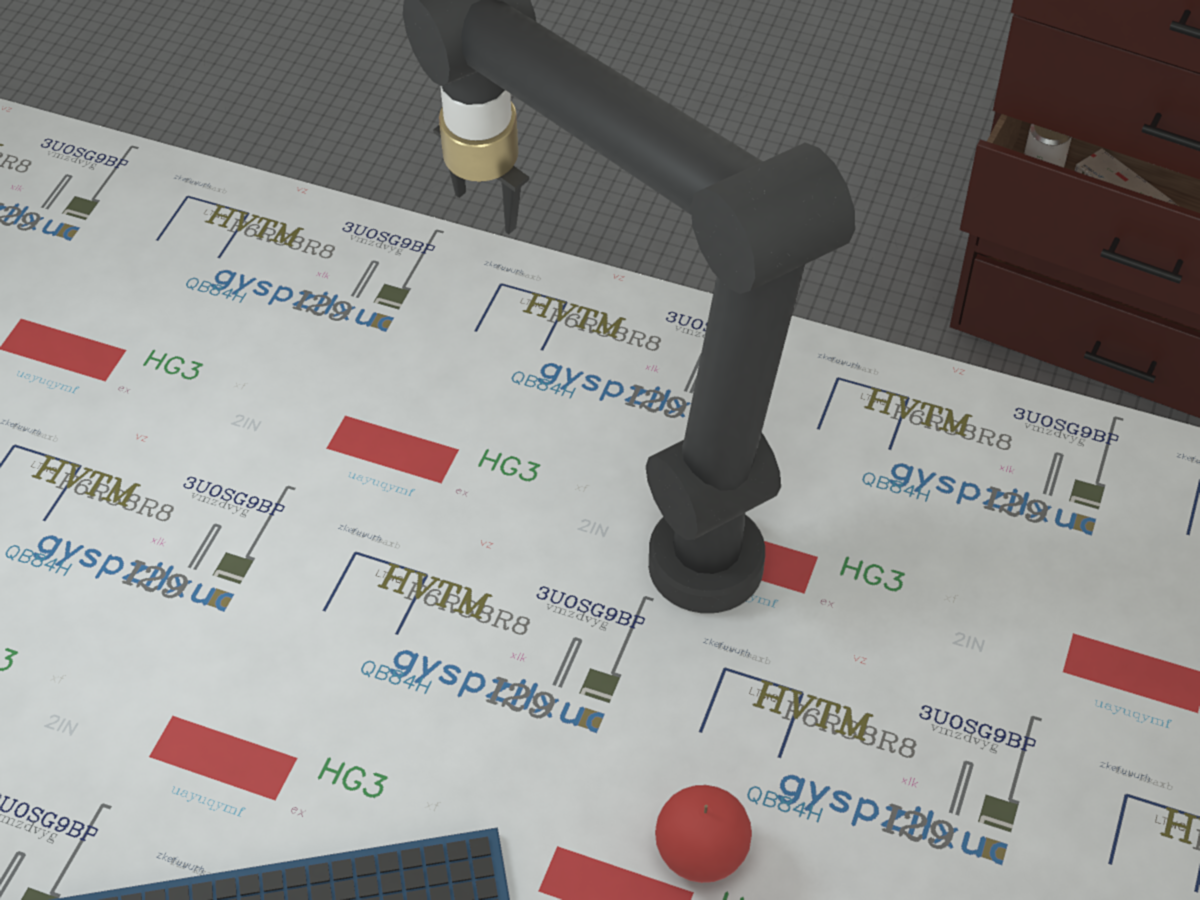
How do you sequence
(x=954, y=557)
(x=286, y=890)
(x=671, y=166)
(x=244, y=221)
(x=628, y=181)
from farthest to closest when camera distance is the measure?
(x=628, y=181) → (x=244, y=221) → (x=954, y=557) → (x=286, y=890) → (x=671, y=166)

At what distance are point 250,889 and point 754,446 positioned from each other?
549 mm

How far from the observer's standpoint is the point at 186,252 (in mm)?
2123

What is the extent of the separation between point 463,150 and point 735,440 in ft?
1.309

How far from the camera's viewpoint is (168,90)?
335.7cm

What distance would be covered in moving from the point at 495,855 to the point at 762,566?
1.195 feet

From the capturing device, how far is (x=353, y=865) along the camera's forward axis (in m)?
1.680

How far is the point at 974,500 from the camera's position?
1.931 meters

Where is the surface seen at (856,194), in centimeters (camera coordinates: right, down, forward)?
(40.4, -40.2, 321.8)

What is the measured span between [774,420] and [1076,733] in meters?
0.425

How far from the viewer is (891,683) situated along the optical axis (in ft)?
5.926

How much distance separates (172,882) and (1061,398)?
0.961 m

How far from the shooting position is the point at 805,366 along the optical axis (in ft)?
6.666

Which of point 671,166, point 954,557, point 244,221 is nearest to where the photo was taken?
point 671,166

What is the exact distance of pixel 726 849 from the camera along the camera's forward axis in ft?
5.379

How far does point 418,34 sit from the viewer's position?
175.2cm

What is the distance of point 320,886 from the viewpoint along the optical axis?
1665 mm

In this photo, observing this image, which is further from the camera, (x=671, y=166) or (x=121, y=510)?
(x=121, y=510)

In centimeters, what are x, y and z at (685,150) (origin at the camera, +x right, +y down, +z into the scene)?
(6.3, -22.0, 150.3)

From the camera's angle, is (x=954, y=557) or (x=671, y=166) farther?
(x=954, y=557)

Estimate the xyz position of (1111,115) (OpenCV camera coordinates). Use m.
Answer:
(0.624, -0.408, 2.492)

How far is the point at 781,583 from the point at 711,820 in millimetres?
299

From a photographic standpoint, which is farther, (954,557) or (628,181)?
(628,181)
